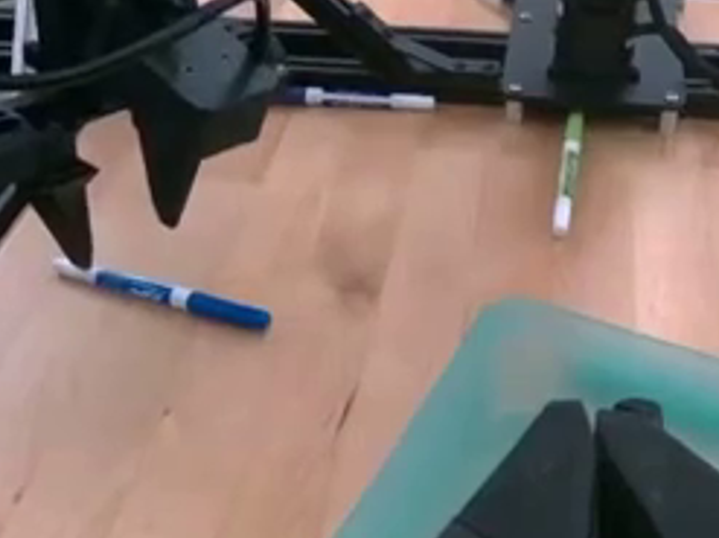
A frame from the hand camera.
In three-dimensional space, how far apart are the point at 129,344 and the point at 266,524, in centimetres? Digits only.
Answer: 14.6
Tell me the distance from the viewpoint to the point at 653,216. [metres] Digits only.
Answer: 0.568
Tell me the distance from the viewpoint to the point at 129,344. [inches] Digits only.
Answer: 20.6
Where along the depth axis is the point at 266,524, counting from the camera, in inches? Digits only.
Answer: 16.7
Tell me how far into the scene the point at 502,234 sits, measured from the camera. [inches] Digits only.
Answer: 22.3
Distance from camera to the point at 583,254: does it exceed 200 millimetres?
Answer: yes
